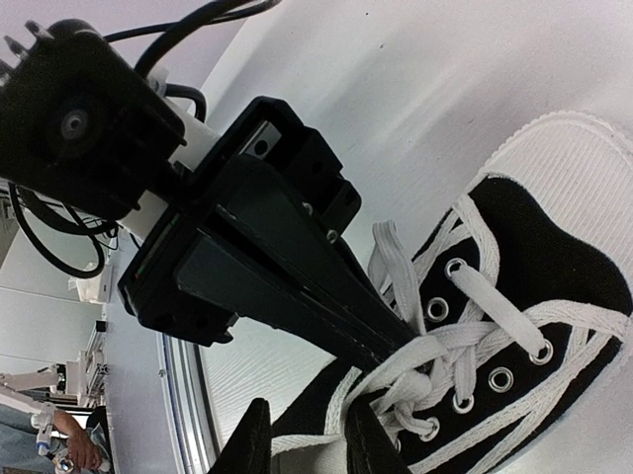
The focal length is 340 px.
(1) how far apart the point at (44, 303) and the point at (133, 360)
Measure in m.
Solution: Around 1.414 m.
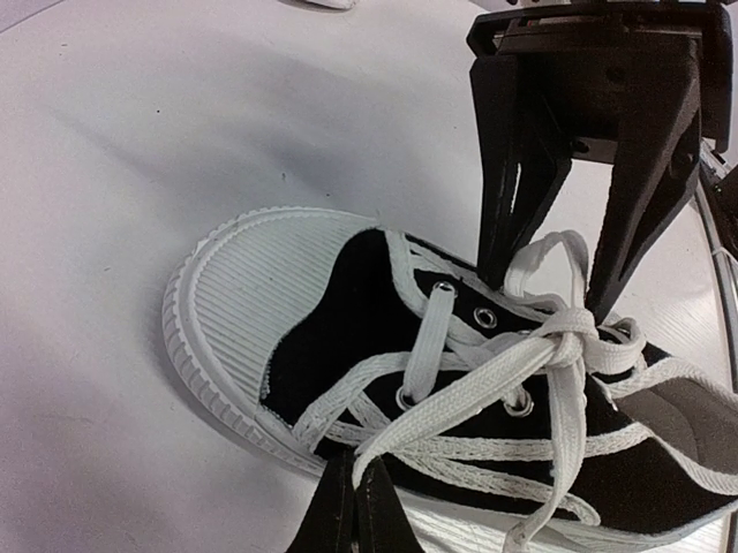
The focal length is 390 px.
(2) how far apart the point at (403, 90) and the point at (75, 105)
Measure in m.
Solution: Around 0.223 m.
